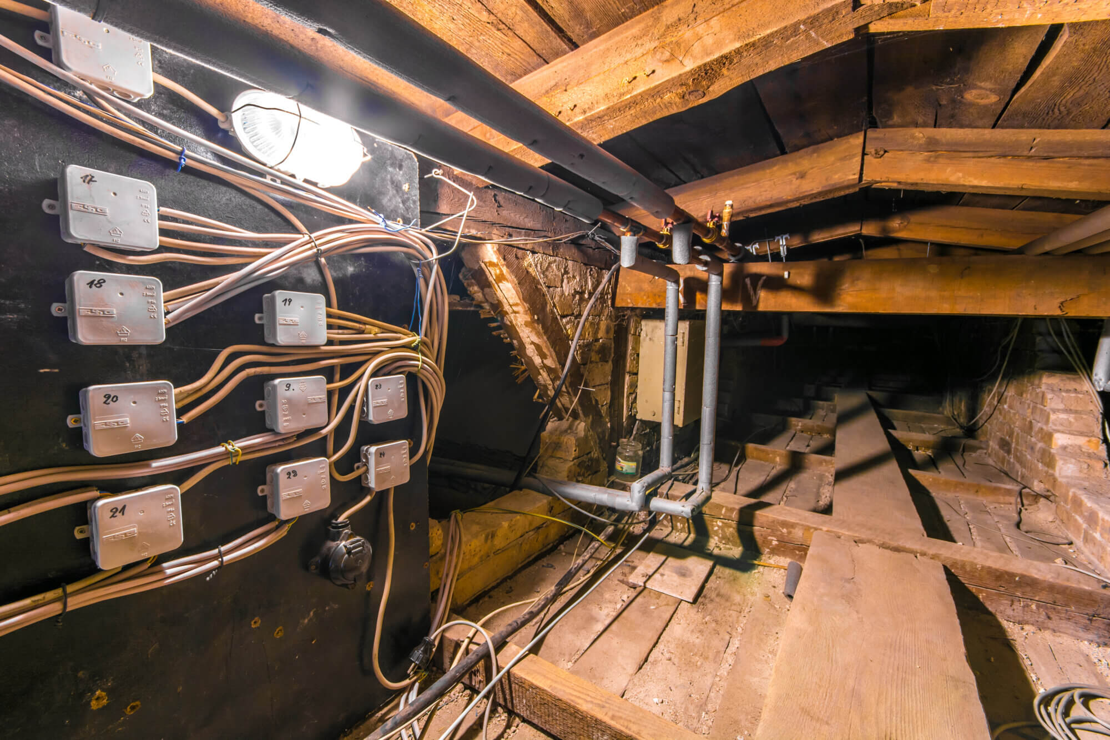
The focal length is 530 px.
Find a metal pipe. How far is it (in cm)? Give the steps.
Location: (710, 379)
Edges: (704, 490), (715, 261)
Apparent size = √((715 − 704)² + (490 − 261)²) = 229 px
True size ≈ 63.5 cm
Depth = focal length × true size ÷ apparent size = 530 × 63.5 ÷ 229 = 147.0 cm
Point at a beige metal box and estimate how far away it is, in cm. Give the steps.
Location: (681, 371)
Edges: (675, 426), (679, 321)
Apparent size = √((679 − 675)² + (426 − 321)²) = 105 px
True size ≈ 33.9 cm
Depth = focal length × true size ÷ apparent size = 530 × 33.9 ÷ 105 = 171.1 cm
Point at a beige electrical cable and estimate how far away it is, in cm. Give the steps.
Location: (386, 601)
Edges: (386, 491), (386, 688)
Apparent size = 688 − 491 = 197 px
True size ≈ 38.6 cm
Depth = focal length × true size ÷ apparent size = 530 × 38.6 ÷ 197 = 103.8 cm
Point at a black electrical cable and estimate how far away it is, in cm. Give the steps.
Location: (561, 380)
Edges: (513, 489), (615, 265)
Apparent size = √((615 − 513)² + (489 − 265)²) = 246 px
True size ≈ 70.6 cm
Depth = focal length × true size ÷ apparent size = 530 × 70.6 ÷ 246 = 152.1 cm
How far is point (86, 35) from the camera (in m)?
0.66
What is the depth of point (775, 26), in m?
0.72
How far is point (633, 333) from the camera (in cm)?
178.2
